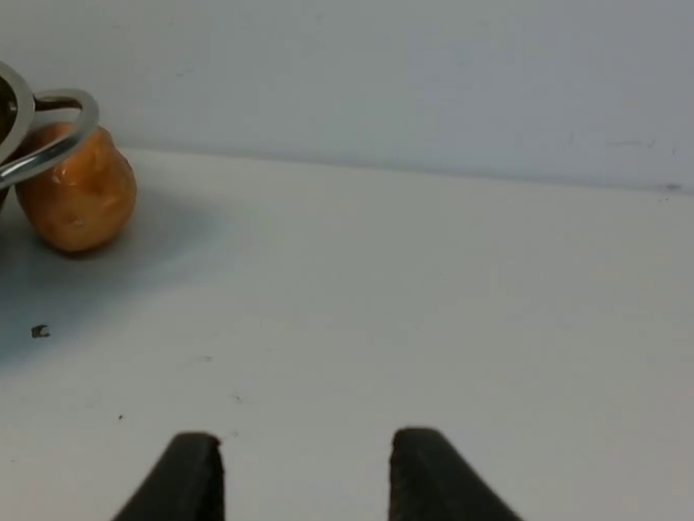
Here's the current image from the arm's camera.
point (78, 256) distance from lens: 46.8 centimetres.
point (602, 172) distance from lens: 57.7 centimetres.
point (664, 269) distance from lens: 49.7 centimetres.
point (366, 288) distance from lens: 46.1 centimetres.
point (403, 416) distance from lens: 38.2 centimetres.
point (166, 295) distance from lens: 44.3 centimetres.
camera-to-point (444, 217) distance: 53.0 centimetres.
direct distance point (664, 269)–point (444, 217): 11.7 centimetres.
